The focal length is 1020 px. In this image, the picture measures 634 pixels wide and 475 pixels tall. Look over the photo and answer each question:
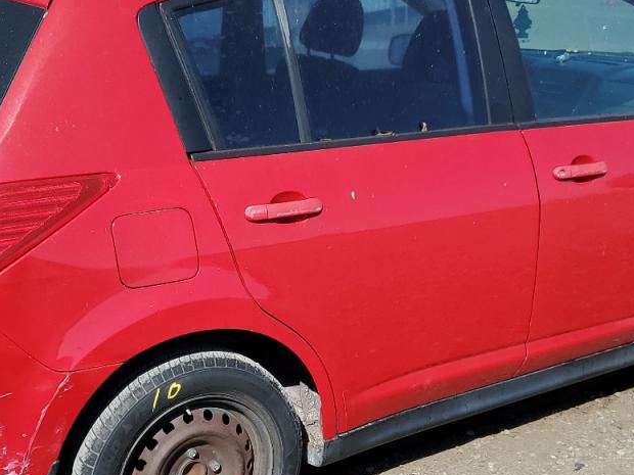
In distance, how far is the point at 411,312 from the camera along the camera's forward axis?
10.7ft

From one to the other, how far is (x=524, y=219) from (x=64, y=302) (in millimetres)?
1565

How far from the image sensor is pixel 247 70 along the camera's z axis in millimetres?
3012

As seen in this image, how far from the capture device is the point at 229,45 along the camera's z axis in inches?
118

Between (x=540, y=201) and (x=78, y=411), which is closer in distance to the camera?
(x=78, y=411)

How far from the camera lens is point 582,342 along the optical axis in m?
3.77

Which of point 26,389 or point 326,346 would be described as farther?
point 326,346

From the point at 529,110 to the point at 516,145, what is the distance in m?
0.15

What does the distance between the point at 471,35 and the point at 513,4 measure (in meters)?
0.24

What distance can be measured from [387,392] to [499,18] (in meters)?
1.31

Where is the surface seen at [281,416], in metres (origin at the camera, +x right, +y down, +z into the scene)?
(-0.11, 0.55, 3.10)

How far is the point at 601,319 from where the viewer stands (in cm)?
378

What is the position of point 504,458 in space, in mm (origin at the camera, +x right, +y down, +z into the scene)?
(708, 834, 3829)

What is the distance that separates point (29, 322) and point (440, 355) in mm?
1410

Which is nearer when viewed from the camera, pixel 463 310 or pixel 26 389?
pixel 26 389

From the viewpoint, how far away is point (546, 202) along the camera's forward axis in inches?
136

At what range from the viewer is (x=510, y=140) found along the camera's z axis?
343cm

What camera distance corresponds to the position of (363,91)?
3.21 meters

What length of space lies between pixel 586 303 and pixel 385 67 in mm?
1159

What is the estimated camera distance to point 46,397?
2643 millimetres

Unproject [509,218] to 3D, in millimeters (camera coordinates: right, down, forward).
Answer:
(630, -62, 3376)
